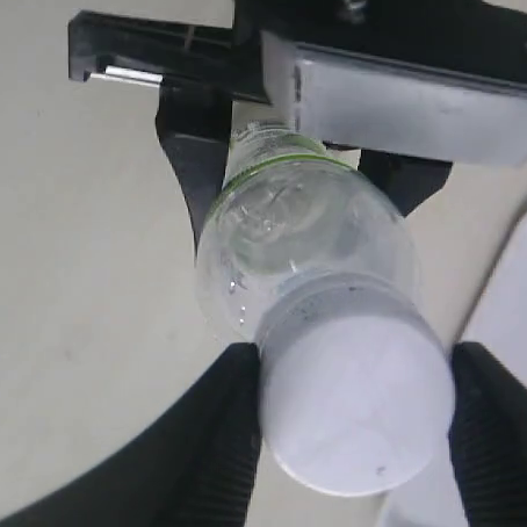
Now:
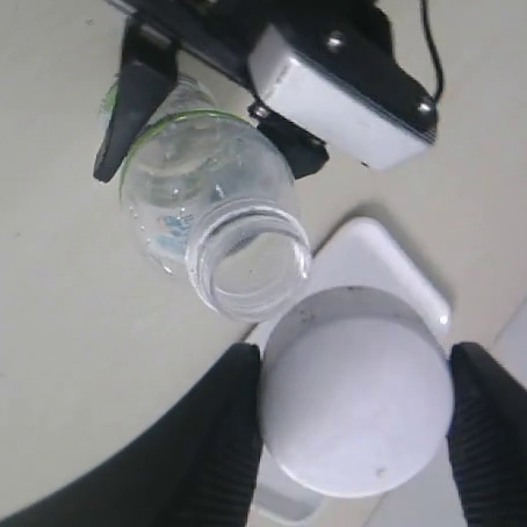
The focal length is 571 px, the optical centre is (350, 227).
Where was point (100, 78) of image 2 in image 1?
hidden
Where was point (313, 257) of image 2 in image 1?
[494, 265]
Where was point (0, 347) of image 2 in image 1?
hidden
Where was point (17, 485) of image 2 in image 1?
out of view
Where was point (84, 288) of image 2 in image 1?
hidden
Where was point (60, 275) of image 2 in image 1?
hidden
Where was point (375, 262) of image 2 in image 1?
out of view
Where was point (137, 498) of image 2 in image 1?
on the gripper
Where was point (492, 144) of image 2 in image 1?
out of view
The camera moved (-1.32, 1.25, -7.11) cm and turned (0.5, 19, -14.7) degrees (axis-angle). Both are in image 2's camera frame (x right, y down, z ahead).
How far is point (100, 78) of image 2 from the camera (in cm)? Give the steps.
Same point in image 1: hidden, so can't triangulate
Depth ≈ 34.7 cm
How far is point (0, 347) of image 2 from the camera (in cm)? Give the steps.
Same point in image 1: hidden, so can't triangulate
Depth ≈ 36.0 cm
